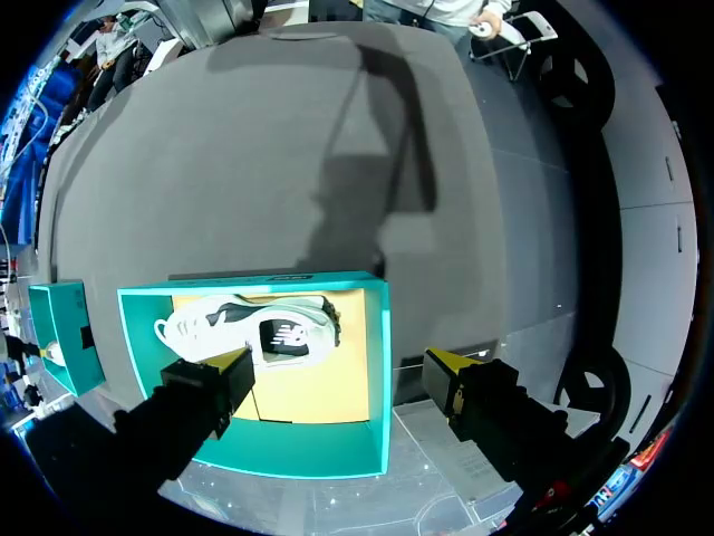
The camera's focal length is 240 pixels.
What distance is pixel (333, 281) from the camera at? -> ~0.236 m
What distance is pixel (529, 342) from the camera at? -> ~1.179 m
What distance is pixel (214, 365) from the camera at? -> ~0.077 m
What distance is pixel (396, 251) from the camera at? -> ~0.377 m
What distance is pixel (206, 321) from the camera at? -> ~0.285 m
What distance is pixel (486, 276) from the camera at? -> ~0.391 m
